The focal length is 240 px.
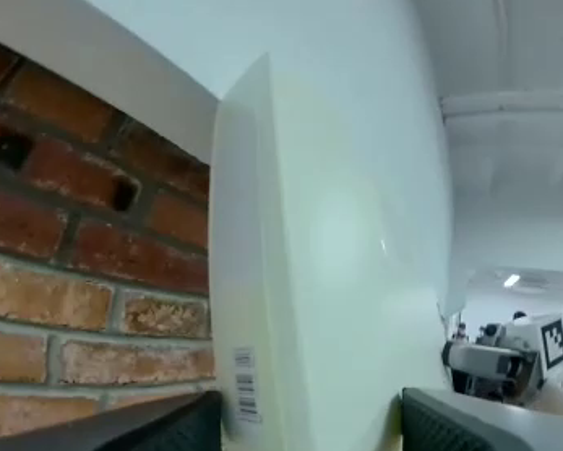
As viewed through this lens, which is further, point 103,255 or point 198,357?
point 198,357

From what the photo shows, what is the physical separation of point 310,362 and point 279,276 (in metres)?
0.03

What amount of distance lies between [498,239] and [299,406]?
3384 millimetres

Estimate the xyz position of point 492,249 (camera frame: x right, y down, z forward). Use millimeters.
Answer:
(2490, 173, 2268)

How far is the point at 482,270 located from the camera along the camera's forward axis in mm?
2285

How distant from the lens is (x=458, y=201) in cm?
270.3

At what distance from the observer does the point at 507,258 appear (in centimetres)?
212.8

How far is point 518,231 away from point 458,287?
3.453 ft

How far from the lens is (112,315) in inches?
8.80

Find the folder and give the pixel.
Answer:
(318, 352)

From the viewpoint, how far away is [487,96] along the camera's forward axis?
4.094ft

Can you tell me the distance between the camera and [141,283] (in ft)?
0.83

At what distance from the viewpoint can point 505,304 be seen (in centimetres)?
376.9

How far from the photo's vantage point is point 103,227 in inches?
8.98

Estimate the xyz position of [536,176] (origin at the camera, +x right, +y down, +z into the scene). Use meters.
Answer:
(2.948, -0.775, 2.025)

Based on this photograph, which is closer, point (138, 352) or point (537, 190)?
point (138, 352)

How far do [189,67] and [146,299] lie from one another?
0.739 feet

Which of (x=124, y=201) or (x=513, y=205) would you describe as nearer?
(x=124, y=201)
